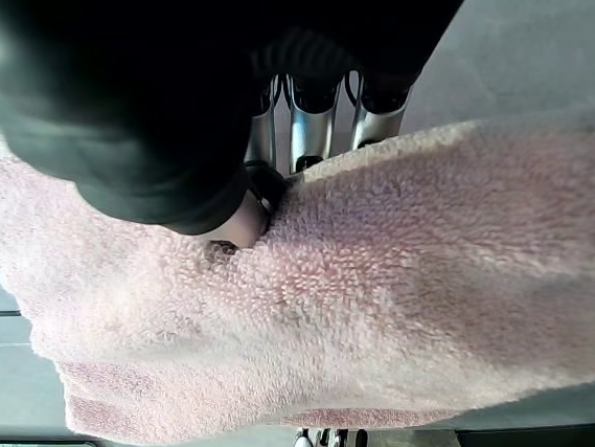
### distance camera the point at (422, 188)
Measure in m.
about 0.118 m

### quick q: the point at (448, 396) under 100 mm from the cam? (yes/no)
no

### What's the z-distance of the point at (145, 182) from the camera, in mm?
about 64 mm

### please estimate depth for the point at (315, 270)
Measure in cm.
about 10.1 cm

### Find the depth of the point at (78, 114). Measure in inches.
about 2.0 in

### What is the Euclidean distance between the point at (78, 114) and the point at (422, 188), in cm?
about 10.2 cm

